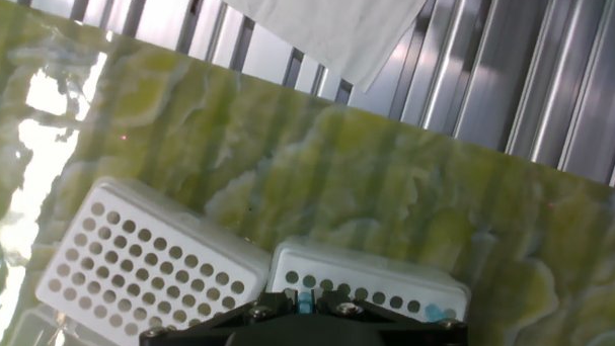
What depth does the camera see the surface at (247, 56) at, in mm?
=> 328 millimeters
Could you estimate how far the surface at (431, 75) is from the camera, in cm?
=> 33.2 centimeters
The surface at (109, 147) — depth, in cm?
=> 33.6 centimeters
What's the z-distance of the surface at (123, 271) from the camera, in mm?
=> 290 millimeters
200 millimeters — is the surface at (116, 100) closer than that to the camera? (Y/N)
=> N
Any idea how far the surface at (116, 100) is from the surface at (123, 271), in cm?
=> 12.3 centimeters
